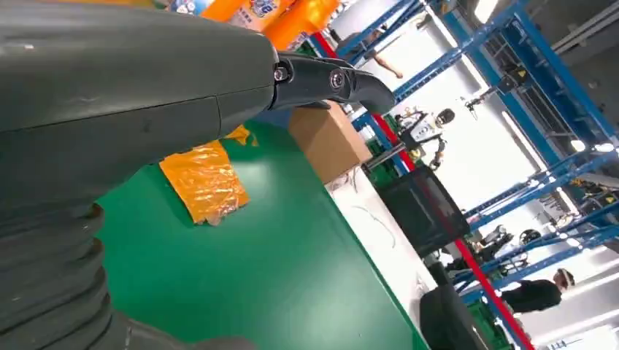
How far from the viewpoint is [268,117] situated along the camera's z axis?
27.54 inches

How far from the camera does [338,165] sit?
73.7 centimetres

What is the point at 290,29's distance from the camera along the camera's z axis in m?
0.604

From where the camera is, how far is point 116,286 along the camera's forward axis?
9.68 inches

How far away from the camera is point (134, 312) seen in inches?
9.63
